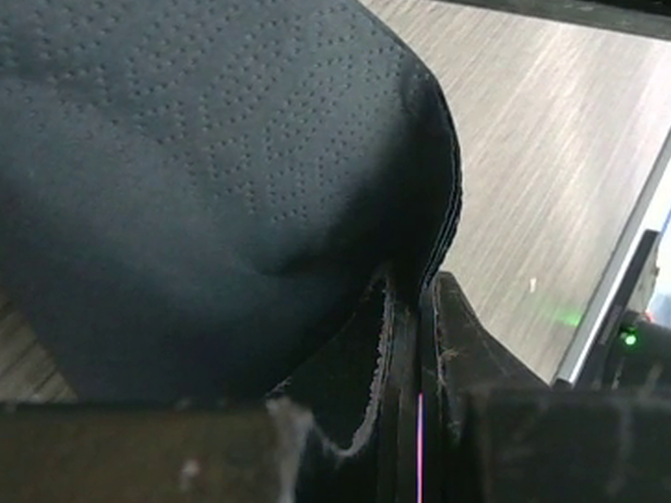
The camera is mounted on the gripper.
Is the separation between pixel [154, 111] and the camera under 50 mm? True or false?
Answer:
False.
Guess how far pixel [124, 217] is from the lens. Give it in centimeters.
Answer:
Roughly 10.3 cm.
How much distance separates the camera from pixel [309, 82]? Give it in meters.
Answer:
Roughly 0.104 m.
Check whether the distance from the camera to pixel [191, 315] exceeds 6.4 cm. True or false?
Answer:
True.
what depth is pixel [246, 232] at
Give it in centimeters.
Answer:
Roughly 11.4 cm.
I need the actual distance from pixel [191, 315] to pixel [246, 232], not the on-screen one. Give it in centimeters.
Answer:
Roughly 1.6 cm.
